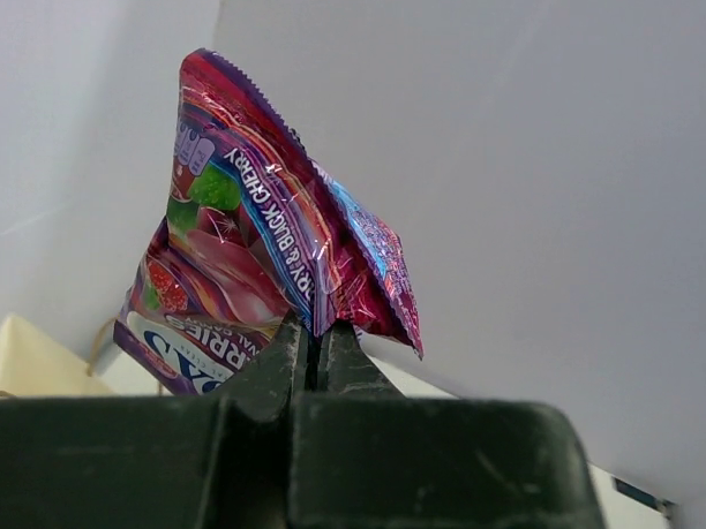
> Give me the depth of the surface at 173,16.
Approx. 52.6 cm
> What distance is the surface at 558,436 from the camera at?
Approx. 3.3 cm
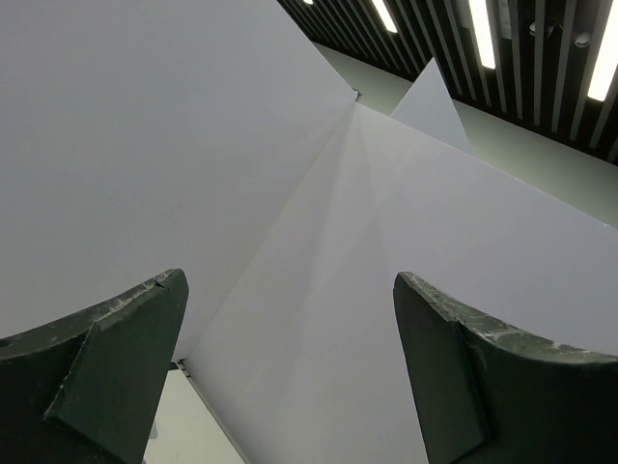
> Give me the depth of the surface at 367,28.
Approx. 383.4 cm
> What distance is the surface at 413,130 from the camera at?
Approx. 95.7 cm
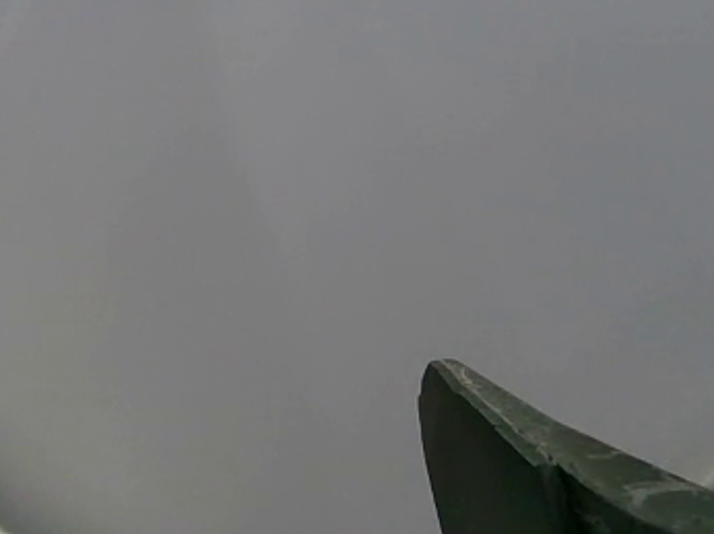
> Give me the depth of the surface at 48,201.
Approx. 79.2 cm
> What distance is the surface at 535,213 from the camera at?
Approx. 74.4 cm
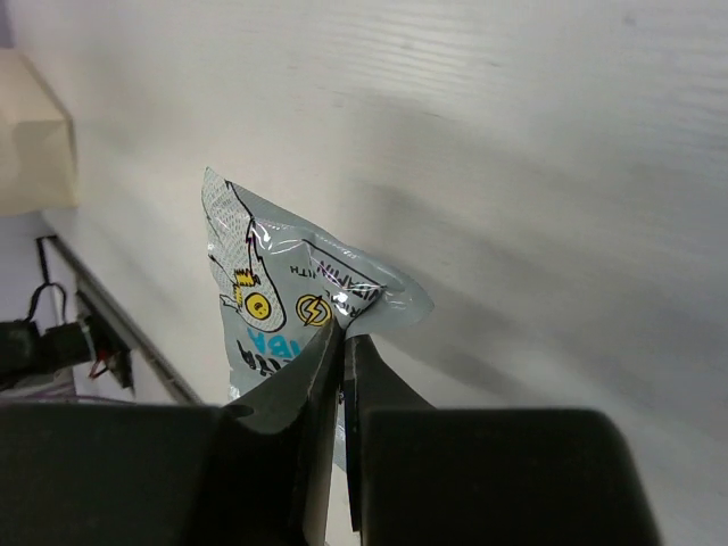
> Give me the depth of the surface at 270,158.
Approx. 26.2 cm
> What distance is the surface at 497,389 from the camera at?
Approx. 18.3 cm
